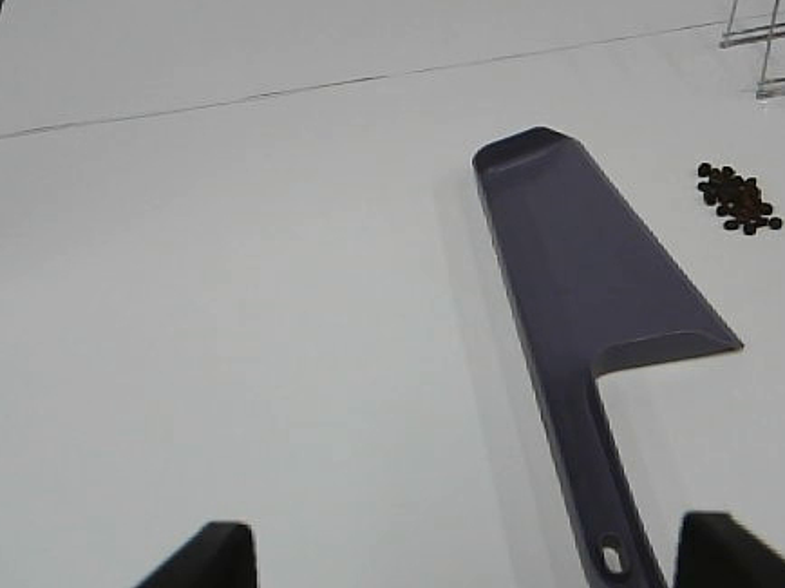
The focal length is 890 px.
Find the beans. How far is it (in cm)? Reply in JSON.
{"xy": [738, 201], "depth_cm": 54.7}
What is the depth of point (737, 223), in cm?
53.4
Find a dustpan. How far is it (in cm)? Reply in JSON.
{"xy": [599, 297], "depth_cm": 49.6}
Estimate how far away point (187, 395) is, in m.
0.48
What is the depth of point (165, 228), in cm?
57.0
